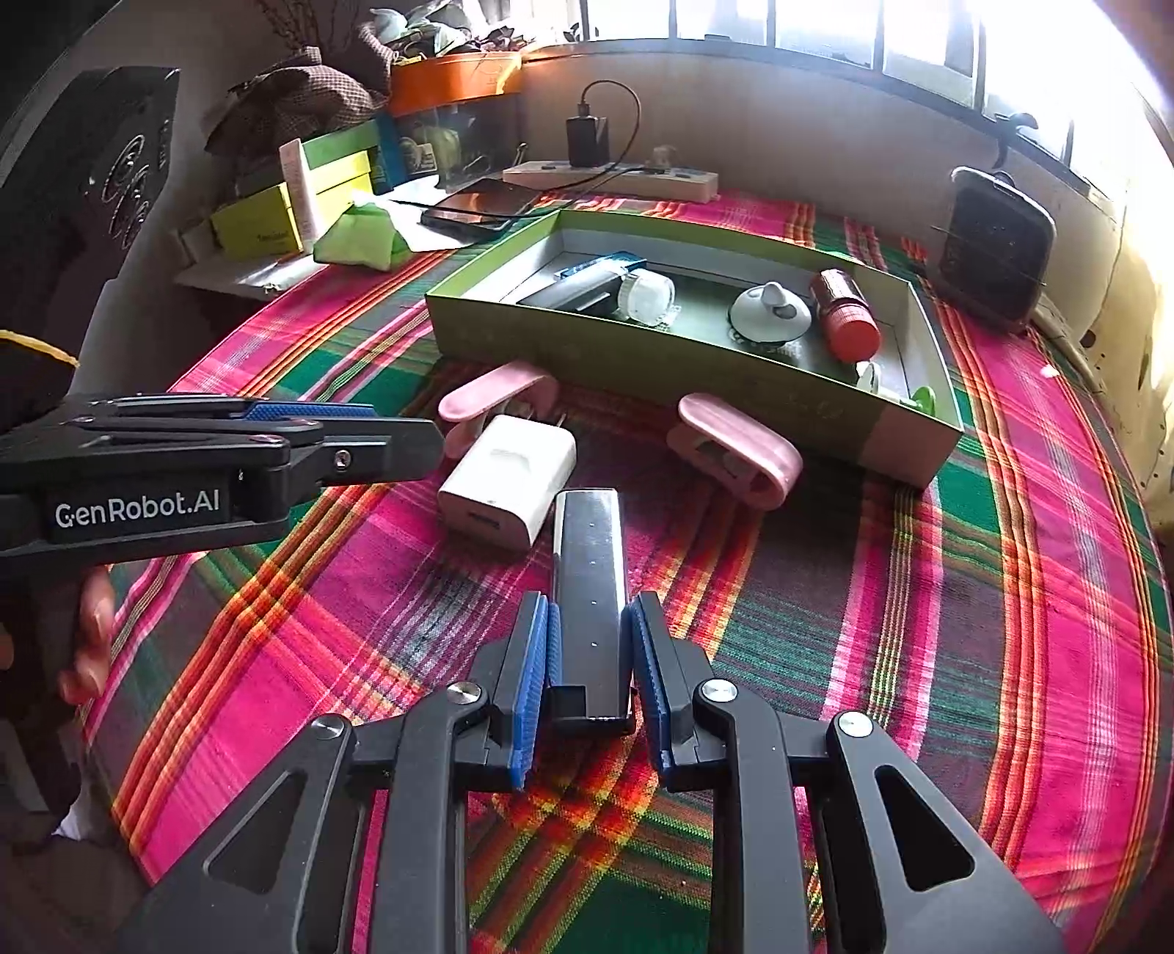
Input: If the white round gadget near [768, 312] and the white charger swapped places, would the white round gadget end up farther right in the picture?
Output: no
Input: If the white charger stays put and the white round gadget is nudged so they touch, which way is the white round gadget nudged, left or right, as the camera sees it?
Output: left
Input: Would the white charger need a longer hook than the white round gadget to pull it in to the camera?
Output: no
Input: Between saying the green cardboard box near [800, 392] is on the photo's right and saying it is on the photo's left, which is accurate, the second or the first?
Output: the first
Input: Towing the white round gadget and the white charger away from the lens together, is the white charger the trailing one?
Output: yes
